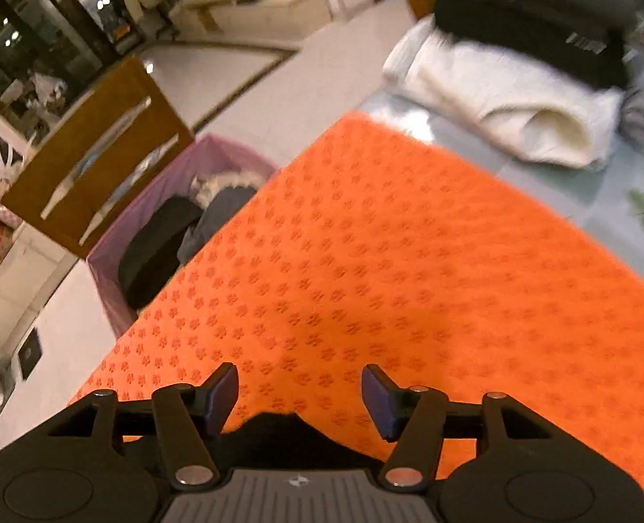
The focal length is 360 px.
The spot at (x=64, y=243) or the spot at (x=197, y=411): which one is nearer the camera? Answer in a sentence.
The spot at (x=197, y=411) is in front.
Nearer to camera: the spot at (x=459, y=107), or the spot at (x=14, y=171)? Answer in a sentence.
The closer one is the spot at (x=459, y=107).
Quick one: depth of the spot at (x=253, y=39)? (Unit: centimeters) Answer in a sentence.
Its depth is about 248.9 centimetres.
